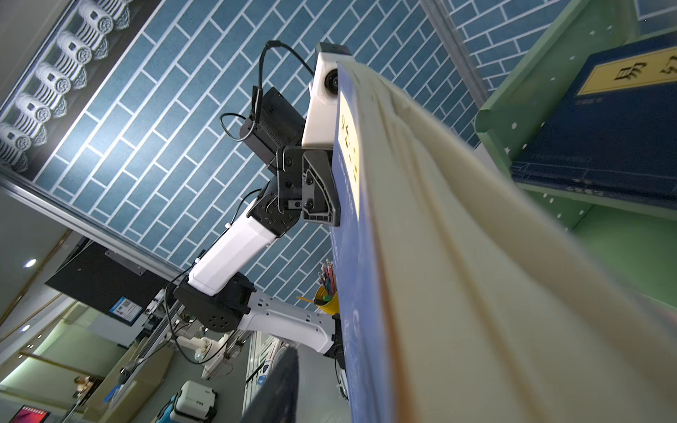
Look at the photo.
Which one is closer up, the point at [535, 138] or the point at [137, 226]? the point at [535, 138]
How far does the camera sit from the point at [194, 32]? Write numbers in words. five hundred fifty-six millimetres
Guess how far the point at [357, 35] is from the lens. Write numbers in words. six hundred fifty millimetres
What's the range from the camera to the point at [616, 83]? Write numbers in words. two hundred thirteen millimetres
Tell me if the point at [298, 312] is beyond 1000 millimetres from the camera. no
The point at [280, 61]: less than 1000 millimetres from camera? yes
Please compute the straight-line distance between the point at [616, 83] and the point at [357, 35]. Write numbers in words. six hundred two millimetres
